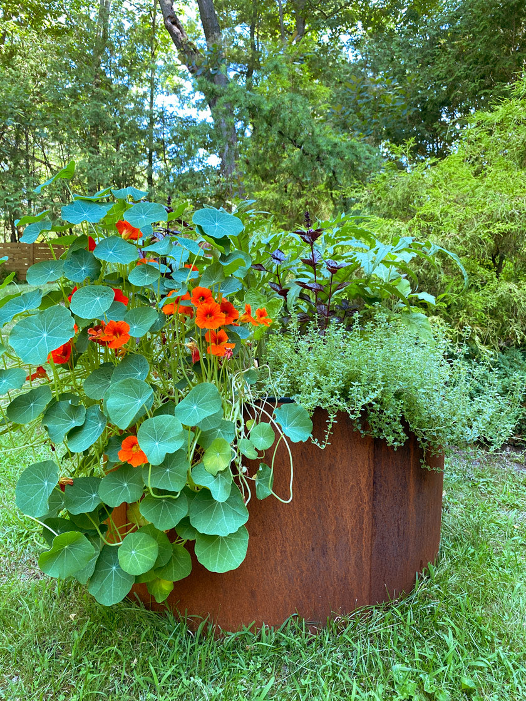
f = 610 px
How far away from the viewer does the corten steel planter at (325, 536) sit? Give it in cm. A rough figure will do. 109 cm
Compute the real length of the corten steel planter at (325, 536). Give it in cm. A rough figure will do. 58 cm
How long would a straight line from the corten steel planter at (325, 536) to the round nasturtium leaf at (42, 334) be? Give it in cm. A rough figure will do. 60 cm
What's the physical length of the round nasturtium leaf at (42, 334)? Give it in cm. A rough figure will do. 11 cm
